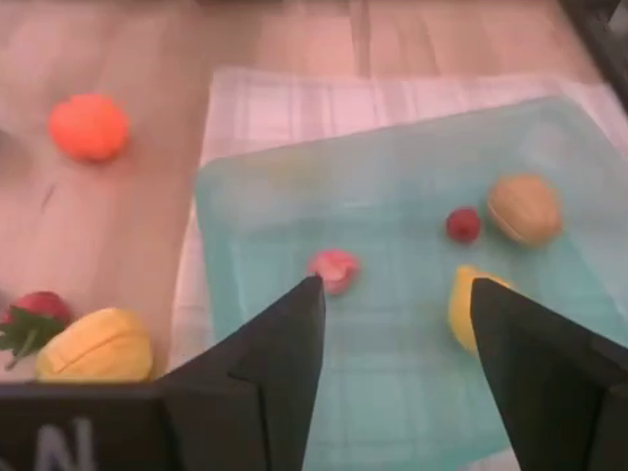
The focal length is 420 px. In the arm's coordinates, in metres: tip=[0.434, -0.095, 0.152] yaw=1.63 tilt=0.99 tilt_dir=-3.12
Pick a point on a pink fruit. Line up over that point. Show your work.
Pink fruit: at (332, 263)
Spot straight below the gripper: (351, 430)
Error right in the picture ≈ -0.015 m
Error up in the picture ≈ 0.091 m
Picture right, in the arm's axes = (cos(yaw), sin(yaw)) = (cos(1.63), sin(1.63)) = (-0.059, 0.998)
Picture up, in the arm's axes = (-sin(yaw), cos(yaw)) = (-0.998, -0.059)
Move = error right · picture right + error up · picture up = -0.015 · (-0.059, 0.998) + 0.091 · (-0.998, -0.059) = (-0.090, -0.020) m
New position = tip + move = (0.434, -0.095) + (-0.090, -0.020) = (0.344, -0.115) m
Length of the move = √((-0.090)² + (-0.020)²) = 0.092 m
Lined up before the move (within 0.02 m)? 0.092 ≥ 0.02, so no
